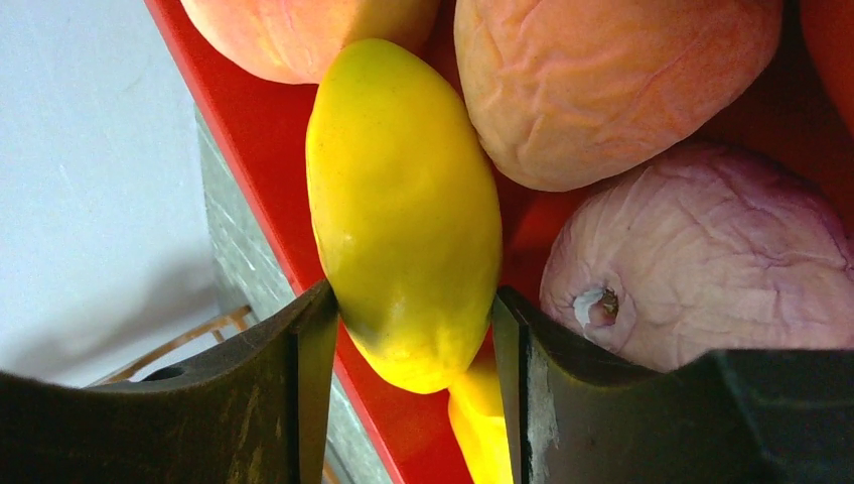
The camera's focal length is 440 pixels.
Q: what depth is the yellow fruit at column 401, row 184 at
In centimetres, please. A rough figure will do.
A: The yellow fruit at column 401, row 184 sits about 10 cm away.
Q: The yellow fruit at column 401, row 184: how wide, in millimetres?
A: I'd say 49 mm.
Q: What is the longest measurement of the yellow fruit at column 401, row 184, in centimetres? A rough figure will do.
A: Somewhere around 11 cm.
